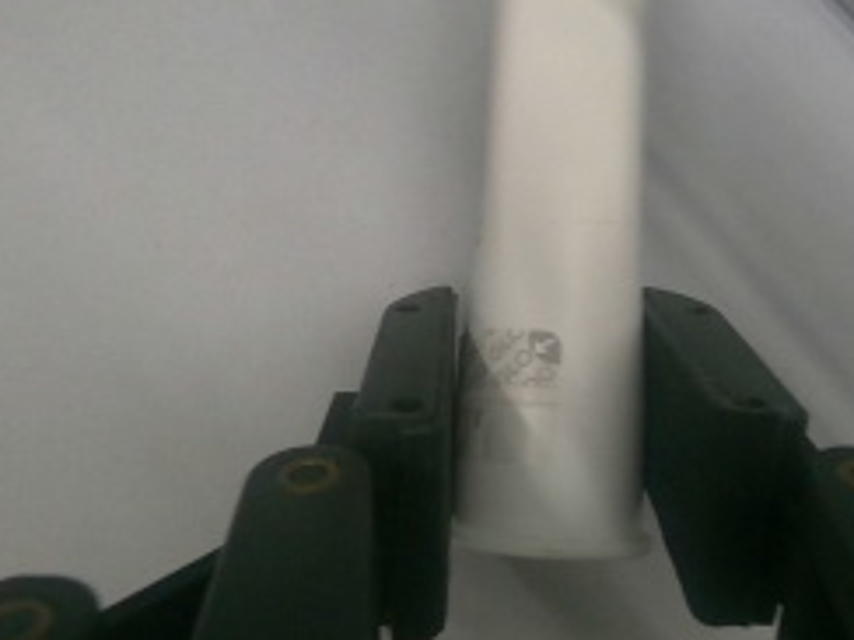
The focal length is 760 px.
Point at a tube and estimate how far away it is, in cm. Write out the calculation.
Pixel: (558, 285)
Opposite edges: (484, 222), (638, 222)
Size in pixels = 638 - 484 = 154 px
Physical size ≈ 1.7 cm
Depth = focal length * physical size / size in pixels = 760 * 1.7 / 154 = 8.4 cm
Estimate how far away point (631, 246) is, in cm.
8.2
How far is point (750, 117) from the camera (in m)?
0.119
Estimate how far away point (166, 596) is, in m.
0.062
